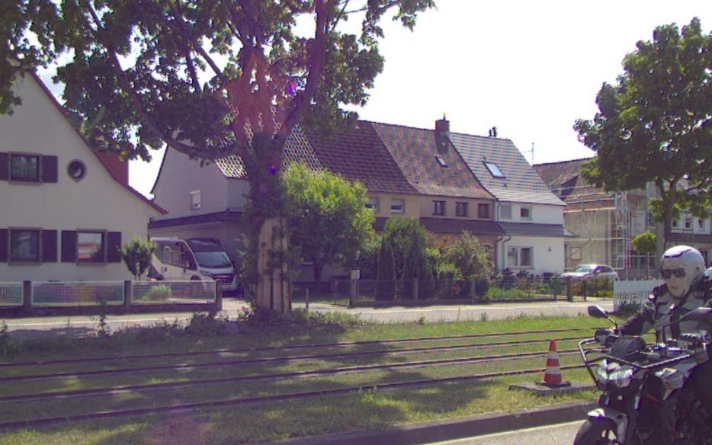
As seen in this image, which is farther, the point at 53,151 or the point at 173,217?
the point at 173,217

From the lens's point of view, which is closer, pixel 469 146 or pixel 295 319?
pixel 295 319

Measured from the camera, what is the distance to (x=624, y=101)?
2838 centimetres

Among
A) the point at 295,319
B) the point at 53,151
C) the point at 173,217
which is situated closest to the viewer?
the point at 295,319

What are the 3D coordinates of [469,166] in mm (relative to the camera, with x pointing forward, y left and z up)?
(50730, -7222, 3485)

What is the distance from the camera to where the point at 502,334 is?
15.9 metres

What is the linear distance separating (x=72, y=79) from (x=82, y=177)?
1262 centimetres

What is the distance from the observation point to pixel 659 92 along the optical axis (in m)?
27.8

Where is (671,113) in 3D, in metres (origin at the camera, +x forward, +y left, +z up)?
(28.41, -10.91, 3.66)

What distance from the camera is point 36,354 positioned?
11.5 metres

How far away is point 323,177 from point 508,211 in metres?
18.0

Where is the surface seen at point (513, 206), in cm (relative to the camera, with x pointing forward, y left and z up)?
(5039, -996, 94)

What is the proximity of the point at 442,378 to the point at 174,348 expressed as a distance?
5.15 meters

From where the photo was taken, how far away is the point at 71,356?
37.4 feet

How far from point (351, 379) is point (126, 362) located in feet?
11.1

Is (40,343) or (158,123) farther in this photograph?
(158,123)

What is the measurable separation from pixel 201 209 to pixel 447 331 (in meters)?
24.2

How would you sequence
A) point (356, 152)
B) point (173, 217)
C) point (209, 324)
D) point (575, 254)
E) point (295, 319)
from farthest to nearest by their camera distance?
point (575, 254) → point (356, 152) → point (173, 217) → point (295, 319) → point (209, 324)

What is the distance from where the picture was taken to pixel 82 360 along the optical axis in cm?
1088

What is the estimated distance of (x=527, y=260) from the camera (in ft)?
168

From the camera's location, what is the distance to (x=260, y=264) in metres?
17.4

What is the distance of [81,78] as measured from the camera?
55.9 ft

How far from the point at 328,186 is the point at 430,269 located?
5.98m
